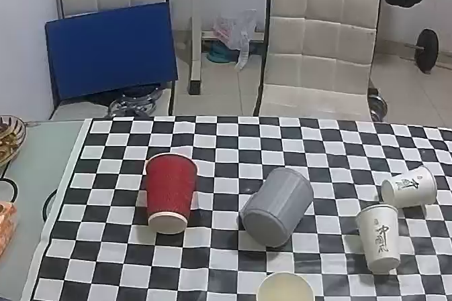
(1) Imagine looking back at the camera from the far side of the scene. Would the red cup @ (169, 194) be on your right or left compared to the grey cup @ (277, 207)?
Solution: right
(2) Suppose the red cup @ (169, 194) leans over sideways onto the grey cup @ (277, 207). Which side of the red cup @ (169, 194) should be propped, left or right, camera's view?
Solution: right
